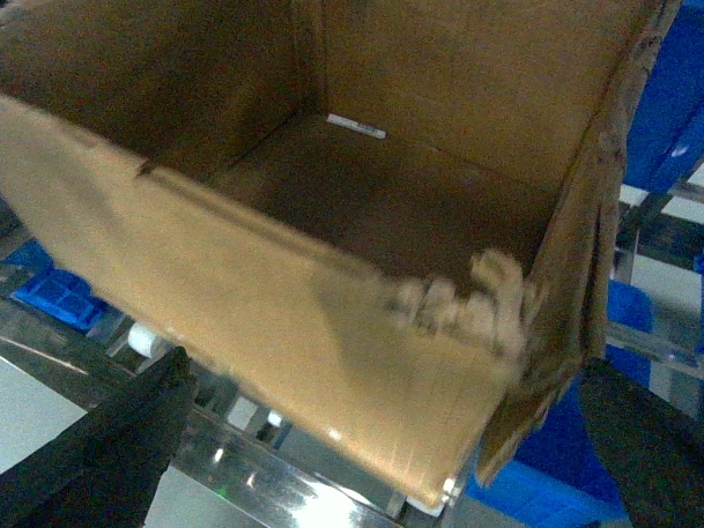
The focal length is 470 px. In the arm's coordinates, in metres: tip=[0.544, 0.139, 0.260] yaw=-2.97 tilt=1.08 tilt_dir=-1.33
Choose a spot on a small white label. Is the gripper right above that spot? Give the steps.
Small white label: pixel (338, 120)
Where the gripper would land: (396, 468)
Offset right in the image: about -0.049 m
Offset up in the image: about 0.354 m
Image right, in the arm's axes = (cos(yaw), sin(yaw)) = (cos(-2.97), sin(-2.97)) = (-0.985, -0.171)
Image up, in the arm's axes = (-sin(yaw), cos(yaw)) = (0.171, -0.985)
Move = offset right * image right + offset up * image up = -0.049 * (-0.985, -0.171) + 0.354 * (0.171, -0.985) = (0.109, -0.340) m
New position = tip + move = (0.544, 0.139) + (0.109, -0.340) = (0.653, -0.201) m
Distance to move = sqrt(0.109^2 + (-0.340)^2) = 0.357 m
Lined up (within 0.02 m)? 0.357 >= 0.02, so no
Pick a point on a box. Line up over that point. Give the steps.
Box: pixel (145, 111)
Where the gripper would land: (396, 468)
Offset right in the image: about -0.169 m
Offset up in the image: about 0.229 m
Image right, in the arm's axes = (cos(yaw), sin(yaw)) = (cos(-2.97), sin(-2.97)) = (-0.985, -0.171)
Image up, in the arm's axes = (-sin(yaw), cos(yaw)) = (0.171, -0.985)
Move = offset right * image right + offset up * image up = -0.169 * (-0.985, -0.171) + 0.229 * (0.171, -0.985) = (0.206, -0.197) m
New position = tip + move = (0.544, 0.139) + (0.206, -0.197) = (0.750, -0.058) m
Distance to move = sqrt(0.206^2 + (-0.197)^2) = 0.285 m
Lined up before moving (within 0.02 m)? 0.285 >= 0.02, so no
